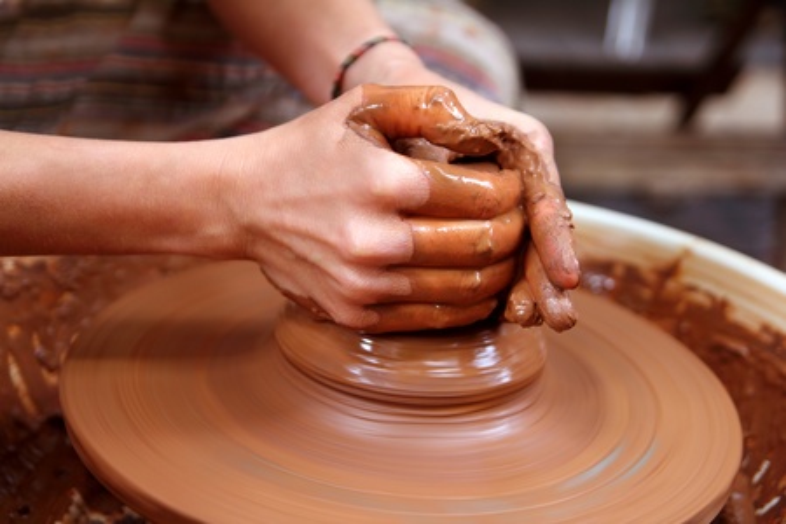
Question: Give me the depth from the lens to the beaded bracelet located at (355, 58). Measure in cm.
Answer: I'd say 90.7 cm.

